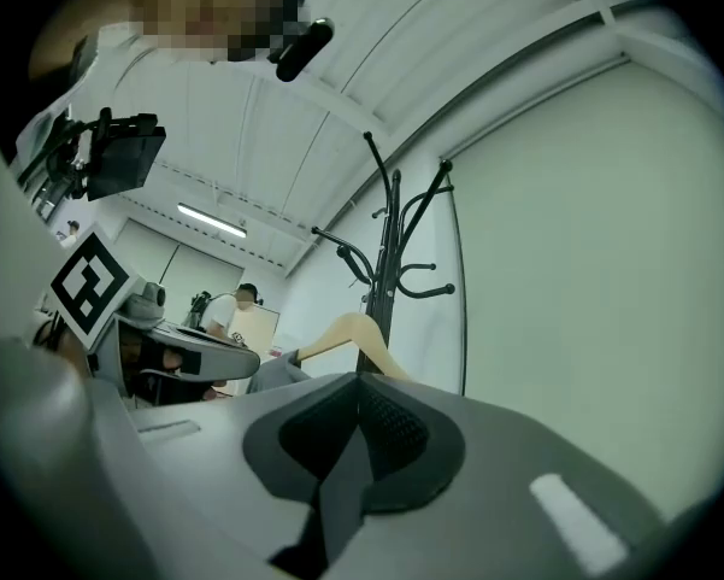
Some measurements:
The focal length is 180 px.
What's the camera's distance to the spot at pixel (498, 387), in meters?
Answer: 0.49
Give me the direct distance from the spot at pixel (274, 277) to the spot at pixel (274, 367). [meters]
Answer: 4.66
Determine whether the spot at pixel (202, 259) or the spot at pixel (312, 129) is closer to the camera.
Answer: spot at pixel (312, 129)
